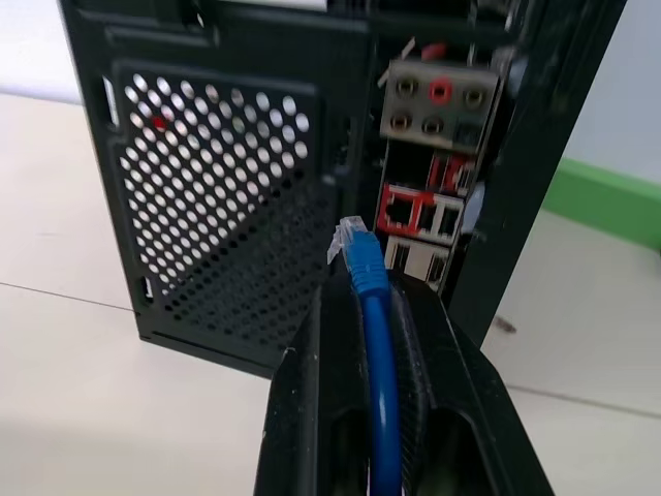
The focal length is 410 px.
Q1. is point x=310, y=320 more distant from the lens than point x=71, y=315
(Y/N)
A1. N

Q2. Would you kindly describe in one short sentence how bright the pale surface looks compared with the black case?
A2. The pale surface is brightly lit, while the black case looks quite dark.

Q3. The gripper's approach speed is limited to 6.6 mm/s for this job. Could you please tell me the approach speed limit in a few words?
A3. 6.6 mm/s

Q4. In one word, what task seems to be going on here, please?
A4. Plugging

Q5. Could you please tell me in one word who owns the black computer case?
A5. Unknown

